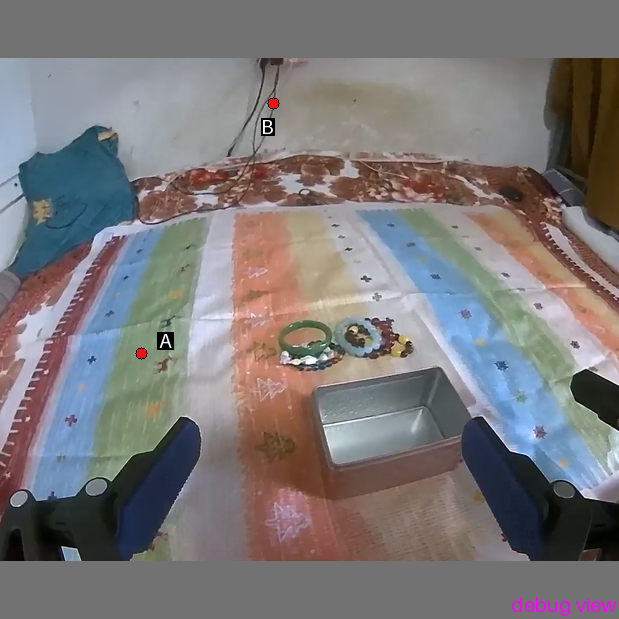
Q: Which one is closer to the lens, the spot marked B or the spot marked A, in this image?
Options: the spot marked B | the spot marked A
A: the spot marked A
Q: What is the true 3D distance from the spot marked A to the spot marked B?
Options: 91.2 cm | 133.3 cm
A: 91.2 cm
